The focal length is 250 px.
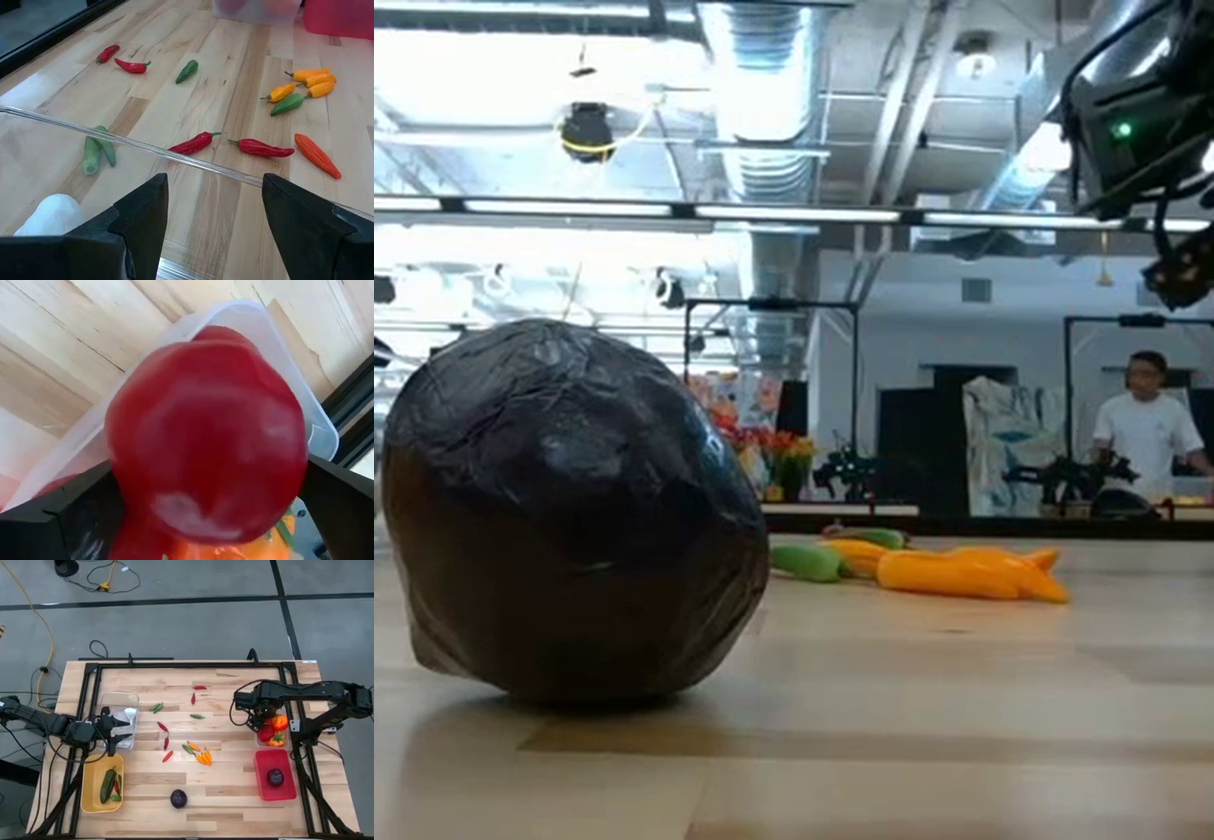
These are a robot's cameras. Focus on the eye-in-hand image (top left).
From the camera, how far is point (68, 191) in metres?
0.229

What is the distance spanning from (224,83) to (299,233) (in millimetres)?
304

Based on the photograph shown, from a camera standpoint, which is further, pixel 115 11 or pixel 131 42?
pixel 115 11

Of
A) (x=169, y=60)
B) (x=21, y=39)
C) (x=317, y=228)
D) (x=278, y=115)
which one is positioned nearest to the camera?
(x=317, y=228)

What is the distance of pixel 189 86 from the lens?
1.153 feet

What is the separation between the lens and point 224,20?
533 mm

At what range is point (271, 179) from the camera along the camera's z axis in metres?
0.098

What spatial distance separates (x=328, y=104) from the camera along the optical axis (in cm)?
32.5

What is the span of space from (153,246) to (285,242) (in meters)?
0.045

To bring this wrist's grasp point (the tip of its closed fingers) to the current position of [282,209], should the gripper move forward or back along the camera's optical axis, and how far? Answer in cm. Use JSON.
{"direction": "back", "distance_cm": 2.3}

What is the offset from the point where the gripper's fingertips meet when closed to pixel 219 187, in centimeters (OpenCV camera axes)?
(1.7, 2.3, 12.4)

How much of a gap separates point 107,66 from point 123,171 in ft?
0.700

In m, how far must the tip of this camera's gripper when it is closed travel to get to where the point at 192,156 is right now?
0.151

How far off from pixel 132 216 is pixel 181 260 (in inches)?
5.36

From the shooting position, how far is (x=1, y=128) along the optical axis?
0.290m

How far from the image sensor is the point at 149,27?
0.505m

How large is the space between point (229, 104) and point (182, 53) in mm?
155

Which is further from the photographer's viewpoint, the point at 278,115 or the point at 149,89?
the point at 149,89

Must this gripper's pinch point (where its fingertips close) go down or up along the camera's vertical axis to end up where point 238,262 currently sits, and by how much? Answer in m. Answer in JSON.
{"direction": "down", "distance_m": 0.071}

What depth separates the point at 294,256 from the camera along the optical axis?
79 mm

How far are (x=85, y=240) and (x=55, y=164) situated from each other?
9.39 inches

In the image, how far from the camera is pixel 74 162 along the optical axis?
255mm

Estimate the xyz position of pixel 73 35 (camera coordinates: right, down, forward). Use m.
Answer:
(-0.211, -0.195, 0.474)

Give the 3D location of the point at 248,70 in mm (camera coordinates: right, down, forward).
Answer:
(95, -105, 384)

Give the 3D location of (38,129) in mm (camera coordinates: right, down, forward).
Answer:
(-168, -12, 289)

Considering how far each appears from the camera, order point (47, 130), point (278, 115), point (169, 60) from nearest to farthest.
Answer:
point (47, 130)
point (278, 115)
point (169, 60)

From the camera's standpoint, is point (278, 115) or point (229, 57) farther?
point (229, 57)
